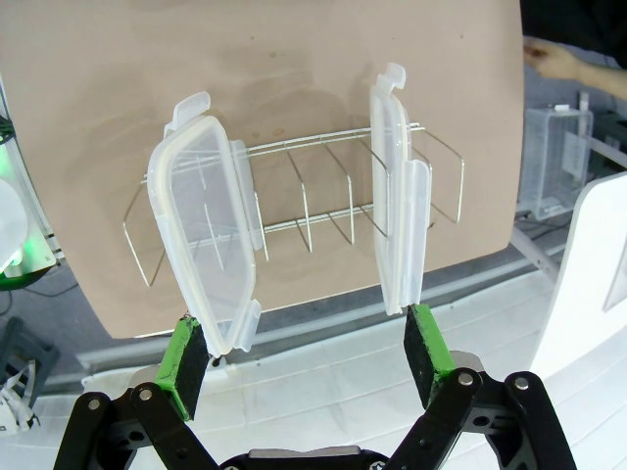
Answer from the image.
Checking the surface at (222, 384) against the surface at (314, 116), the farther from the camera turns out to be the surface at (222, 384).
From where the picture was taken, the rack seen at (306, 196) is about 38.7 cm away.
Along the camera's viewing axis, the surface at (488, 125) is 38.4 cm out.
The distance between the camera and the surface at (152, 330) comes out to 43.4 cm.
